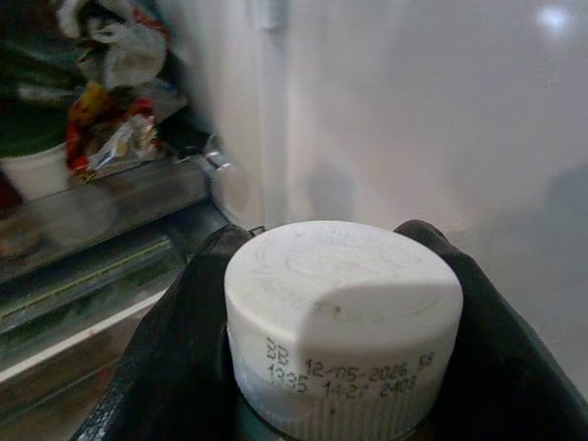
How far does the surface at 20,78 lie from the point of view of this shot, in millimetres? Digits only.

421

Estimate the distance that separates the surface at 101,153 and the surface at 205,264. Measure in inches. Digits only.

17.5

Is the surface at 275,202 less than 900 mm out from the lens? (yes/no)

Yes.

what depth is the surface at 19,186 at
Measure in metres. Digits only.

0.431

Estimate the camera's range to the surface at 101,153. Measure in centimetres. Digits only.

44.8

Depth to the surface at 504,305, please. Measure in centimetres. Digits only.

6.1

